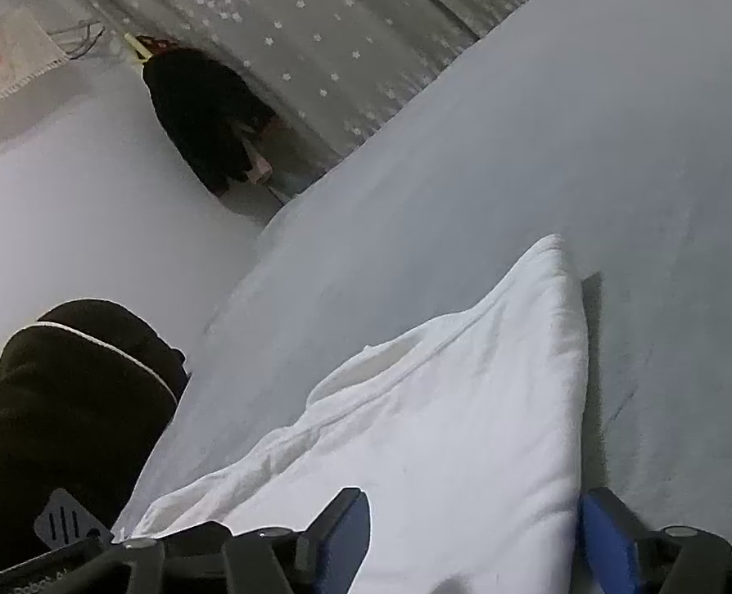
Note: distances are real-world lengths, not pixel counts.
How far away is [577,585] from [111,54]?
3.381 meters

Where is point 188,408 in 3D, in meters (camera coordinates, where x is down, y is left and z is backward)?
(0.159, 0.268, -0.872)

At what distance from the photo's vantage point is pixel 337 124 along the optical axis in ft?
9.195

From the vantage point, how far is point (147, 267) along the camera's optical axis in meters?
2.428

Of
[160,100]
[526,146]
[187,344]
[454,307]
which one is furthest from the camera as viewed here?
[160,100]

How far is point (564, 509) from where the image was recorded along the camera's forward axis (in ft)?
0.424

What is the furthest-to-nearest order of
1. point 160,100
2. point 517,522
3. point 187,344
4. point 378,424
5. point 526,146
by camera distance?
point 160,100 → point 187,344 → point 526,146 → point 378,424 → point 517,522

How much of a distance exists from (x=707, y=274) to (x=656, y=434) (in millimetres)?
57

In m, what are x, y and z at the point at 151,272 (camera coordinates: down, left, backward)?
(-0.114, 0.896, -2.425)

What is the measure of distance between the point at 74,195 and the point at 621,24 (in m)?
2.358

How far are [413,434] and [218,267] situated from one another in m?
2.595

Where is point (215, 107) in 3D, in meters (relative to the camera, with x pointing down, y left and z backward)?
(-0.887, 0.721, -2.706)

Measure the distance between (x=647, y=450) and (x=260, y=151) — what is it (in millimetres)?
2911

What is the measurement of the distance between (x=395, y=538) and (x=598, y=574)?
81mm

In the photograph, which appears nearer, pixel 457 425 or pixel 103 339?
pixel 457 425

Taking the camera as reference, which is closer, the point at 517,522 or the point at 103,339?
the point at 517,522

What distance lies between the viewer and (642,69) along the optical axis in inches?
13.43

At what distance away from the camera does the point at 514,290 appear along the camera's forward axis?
219mm

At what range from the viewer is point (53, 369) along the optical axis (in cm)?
90.0

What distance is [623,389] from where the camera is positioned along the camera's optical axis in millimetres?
159

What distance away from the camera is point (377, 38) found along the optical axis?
2.518m

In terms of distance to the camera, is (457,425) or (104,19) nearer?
(457,425)

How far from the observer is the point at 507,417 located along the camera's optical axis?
17.3 cm
